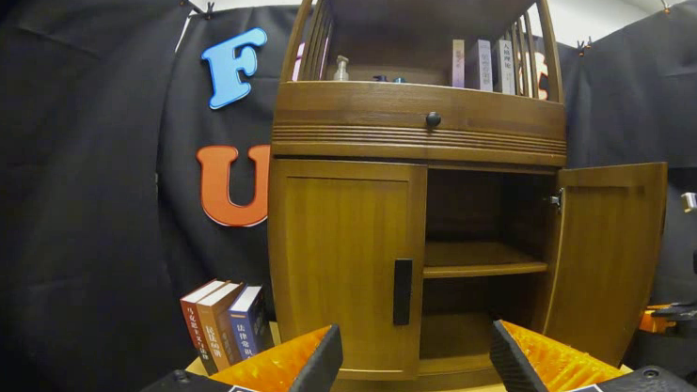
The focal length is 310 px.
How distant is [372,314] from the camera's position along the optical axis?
1.691ft

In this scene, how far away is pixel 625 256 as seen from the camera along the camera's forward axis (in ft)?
0.944

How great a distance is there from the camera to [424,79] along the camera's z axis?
2.790ft

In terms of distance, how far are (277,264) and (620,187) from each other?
1.948ft

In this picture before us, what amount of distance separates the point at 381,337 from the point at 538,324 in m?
0.339

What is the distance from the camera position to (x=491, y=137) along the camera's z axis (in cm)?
47.1

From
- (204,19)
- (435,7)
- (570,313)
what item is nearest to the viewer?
(570,313)

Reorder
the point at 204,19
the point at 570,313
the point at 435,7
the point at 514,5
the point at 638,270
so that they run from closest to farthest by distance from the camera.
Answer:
the point at 638,270 → the point at 570,313 → the point at 514,5 → the point at 435,7 → the point at 204,19

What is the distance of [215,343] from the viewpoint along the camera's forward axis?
526 millimetres

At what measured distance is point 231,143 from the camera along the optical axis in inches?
38.79

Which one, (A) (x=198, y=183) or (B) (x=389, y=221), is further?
(A) (x=198, y=183)

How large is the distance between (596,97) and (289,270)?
1.419 m

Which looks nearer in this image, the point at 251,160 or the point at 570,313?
the point at 570,313

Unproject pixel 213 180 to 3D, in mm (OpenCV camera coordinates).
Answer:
(-476, -61, 979)

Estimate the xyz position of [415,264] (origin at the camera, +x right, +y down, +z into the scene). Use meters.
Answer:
(0.113, 0.136, 0.500)

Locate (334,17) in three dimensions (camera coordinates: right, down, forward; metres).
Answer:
(-0.080, -0.599, 0.756)

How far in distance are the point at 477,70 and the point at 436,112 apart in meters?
0.330

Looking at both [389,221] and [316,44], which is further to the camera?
[316,44]

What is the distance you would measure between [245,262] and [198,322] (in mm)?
468

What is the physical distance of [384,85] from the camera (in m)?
0.496

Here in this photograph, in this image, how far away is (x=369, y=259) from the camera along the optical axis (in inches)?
20.06

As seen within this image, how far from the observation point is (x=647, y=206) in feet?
0.836

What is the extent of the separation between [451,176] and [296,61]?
0.543 metres
